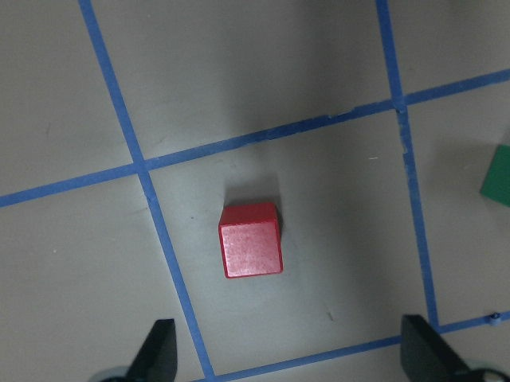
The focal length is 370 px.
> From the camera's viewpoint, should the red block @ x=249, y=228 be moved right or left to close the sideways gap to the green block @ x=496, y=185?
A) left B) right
B
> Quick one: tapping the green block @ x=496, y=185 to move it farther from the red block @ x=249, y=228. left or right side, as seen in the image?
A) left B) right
A
